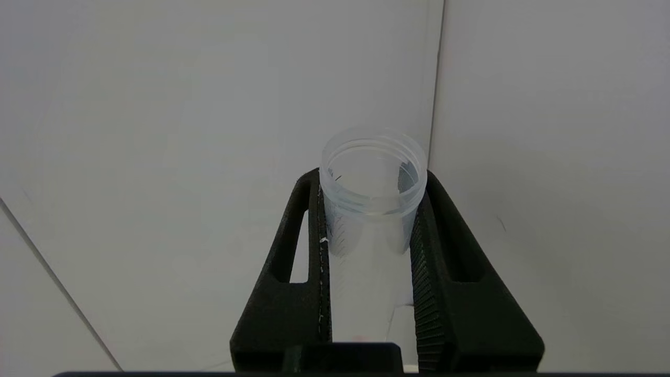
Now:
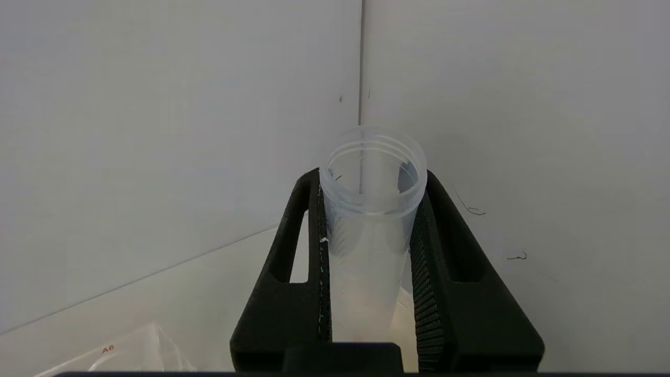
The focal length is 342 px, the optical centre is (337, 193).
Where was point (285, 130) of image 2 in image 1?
hidden
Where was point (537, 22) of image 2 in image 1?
[509, 256]
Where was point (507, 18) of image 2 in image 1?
[497, 247]
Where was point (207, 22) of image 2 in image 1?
hidden
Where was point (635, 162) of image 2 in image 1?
[552, 332]
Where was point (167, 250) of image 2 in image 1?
hidden
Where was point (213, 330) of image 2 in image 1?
out of view
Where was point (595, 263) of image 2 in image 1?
out of view
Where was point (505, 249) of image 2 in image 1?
hidden
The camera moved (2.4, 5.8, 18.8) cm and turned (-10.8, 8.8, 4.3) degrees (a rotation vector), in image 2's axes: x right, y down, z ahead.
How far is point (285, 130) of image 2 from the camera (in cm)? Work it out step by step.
Same point in image 1: hidden, so can't triangulate
Estimated depth ≈ 27.9 cm
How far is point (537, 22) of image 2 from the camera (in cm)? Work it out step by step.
Same point in image 1: (509, 256)
Lens distortion: small
Corrected for the turn = (509, 256) rotated by (10.8, -8.8, -4.3) degrees = (447, 179)
Parallax in y = 179 − 22 = 157 px
Pixels from centre = 179 − 193 = -14 px
Depth = (focal length × move down − pixels from centre × move ahead) ÷ parallax = (342 × 5.8 − (-14) × 18.8) ÷ 157 = (1983.6 − (-263.2)) ÷ 157 = 2246.8 ÷ 157 = 14.3 cm
